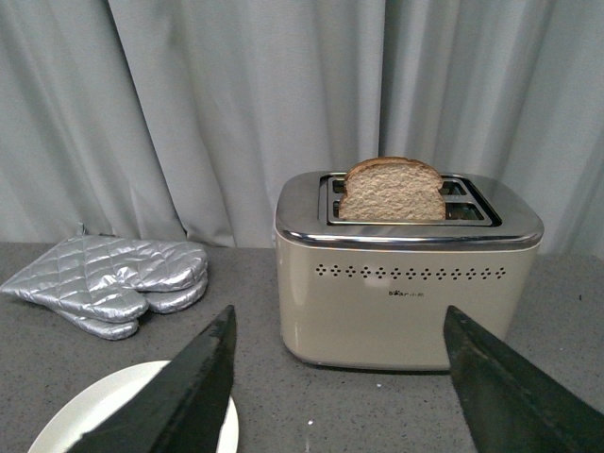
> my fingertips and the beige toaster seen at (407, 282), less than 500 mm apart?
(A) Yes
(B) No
A
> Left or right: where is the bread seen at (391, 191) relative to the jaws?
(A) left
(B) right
B
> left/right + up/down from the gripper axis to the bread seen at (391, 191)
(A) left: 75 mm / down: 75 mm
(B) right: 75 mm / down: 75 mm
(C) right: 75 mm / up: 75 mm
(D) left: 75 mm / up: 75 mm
B
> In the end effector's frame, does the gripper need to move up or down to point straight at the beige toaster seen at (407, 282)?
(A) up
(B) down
B
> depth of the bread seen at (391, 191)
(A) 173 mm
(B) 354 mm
B
